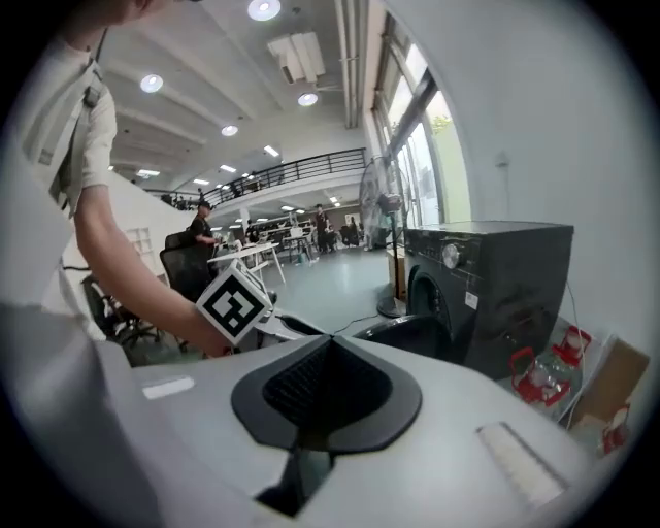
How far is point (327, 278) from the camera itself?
2.68 m

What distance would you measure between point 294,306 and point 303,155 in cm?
459.7

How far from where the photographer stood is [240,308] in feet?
0.50

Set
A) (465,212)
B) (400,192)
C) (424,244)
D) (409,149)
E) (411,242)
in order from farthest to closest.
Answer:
(400,192), (409,149), (465,212), (411,242), (424,244)

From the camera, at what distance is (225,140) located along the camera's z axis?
144.76 inches

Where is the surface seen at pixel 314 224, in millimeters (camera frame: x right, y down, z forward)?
(-546, -1085, 4628)

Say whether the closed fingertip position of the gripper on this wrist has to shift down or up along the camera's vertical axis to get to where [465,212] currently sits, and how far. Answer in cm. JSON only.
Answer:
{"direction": "up", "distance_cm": 57.6}

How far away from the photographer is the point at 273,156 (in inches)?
177.07

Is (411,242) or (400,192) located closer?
(411,242)

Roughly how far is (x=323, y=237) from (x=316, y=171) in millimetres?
2077

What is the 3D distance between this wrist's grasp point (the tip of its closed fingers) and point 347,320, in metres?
1.49

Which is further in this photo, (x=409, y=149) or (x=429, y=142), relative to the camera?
(x=409, y=149)

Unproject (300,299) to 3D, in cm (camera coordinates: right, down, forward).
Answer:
(-42.5, 53.8, 204.5)

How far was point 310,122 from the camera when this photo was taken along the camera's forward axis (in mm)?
3787

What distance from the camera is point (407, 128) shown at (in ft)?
6.66

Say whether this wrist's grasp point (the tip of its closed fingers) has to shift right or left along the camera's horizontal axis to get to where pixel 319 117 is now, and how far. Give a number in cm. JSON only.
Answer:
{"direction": "left", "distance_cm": 38.1}

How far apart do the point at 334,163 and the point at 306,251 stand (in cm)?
278.3

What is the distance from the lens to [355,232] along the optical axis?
4.56m

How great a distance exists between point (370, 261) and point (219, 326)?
11.188 feet

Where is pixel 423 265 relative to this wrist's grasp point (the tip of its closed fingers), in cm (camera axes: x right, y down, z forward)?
(37.2, -3.0, 46.2)

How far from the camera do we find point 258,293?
6.27 inches

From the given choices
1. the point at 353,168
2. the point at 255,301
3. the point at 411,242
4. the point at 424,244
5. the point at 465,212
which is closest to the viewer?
the point at 255,301

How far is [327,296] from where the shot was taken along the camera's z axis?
204.5 cm

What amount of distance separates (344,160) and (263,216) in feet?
11.31

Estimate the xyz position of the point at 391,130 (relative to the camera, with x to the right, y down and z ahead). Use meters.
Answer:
(1.297, -2.835, 2.692)

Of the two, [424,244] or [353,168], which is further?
[353,168]

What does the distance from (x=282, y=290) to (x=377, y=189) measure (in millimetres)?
3435
